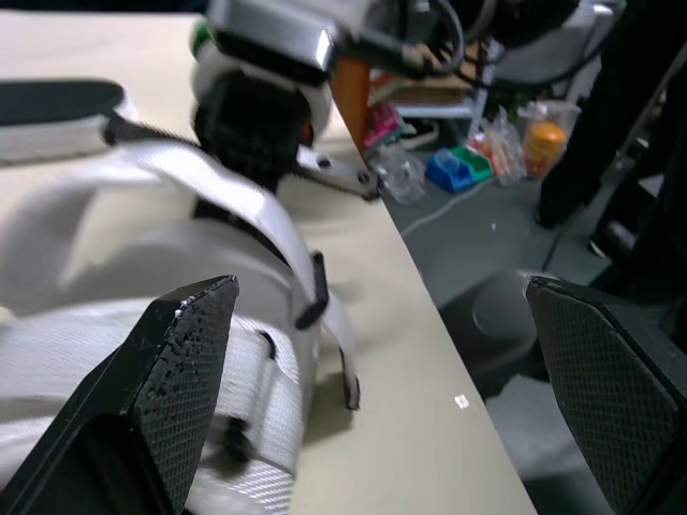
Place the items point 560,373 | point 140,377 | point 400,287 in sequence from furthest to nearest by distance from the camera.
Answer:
point 400,287 → point 560,373 → point 140,377

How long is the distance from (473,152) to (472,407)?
4.375ft

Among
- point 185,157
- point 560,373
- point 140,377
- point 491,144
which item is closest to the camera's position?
point 140,377

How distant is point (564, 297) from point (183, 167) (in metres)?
0.10

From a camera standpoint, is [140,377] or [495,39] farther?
[495,39]

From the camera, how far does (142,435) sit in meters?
0.06

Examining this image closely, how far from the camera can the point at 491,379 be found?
1.285ft

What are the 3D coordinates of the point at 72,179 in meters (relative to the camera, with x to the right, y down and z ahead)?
(-0.075, -0.021, 0.114)

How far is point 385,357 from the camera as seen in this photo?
20.1 centimetres

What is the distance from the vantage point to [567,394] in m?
0.09

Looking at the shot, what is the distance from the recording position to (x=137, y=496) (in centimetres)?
6.2

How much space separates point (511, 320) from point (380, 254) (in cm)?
17.7

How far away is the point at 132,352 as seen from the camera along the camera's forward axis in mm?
65

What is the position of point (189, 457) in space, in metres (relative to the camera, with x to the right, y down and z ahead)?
(-0.027, 0.035, 0.073)

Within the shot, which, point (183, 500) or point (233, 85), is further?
point (233, 85)

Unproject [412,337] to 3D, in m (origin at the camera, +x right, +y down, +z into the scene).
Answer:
(0.034, 0.041, 0.213)

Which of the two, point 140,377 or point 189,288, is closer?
point 140,377

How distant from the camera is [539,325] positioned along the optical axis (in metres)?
0.10

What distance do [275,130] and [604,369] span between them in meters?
0.13

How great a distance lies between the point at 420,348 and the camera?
0.21 meters

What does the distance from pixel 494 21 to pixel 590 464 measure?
0.27 m

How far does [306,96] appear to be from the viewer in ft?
0.53

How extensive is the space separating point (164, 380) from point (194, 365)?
1.1 cm
